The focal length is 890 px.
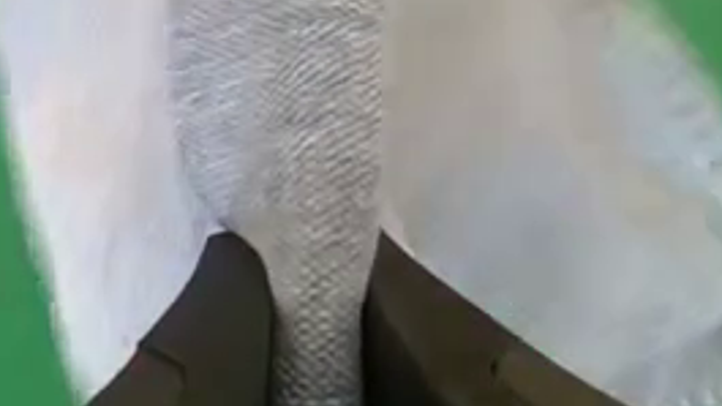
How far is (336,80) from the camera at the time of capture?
4.14 inches

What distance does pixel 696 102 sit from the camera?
1.361 ft

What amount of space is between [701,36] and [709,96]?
48 millimetres

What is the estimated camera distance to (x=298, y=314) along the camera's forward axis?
9.3 centimetres

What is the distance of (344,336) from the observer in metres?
0.092

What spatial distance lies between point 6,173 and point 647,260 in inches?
11.33

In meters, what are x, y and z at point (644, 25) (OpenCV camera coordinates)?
(0.127, -0.082, 0.428)

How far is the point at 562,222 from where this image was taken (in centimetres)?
38.2

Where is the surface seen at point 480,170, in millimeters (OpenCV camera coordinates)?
(48, -14, 382)

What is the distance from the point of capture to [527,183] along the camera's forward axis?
0.386m

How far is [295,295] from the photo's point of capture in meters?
0.094

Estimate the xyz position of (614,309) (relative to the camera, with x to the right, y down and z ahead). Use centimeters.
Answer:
(9.5, 4.0, 36.6)

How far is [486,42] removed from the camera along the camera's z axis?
0.409m

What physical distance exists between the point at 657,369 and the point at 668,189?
0.077 meters

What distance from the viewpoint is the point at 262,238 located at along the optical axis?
0.325 feet
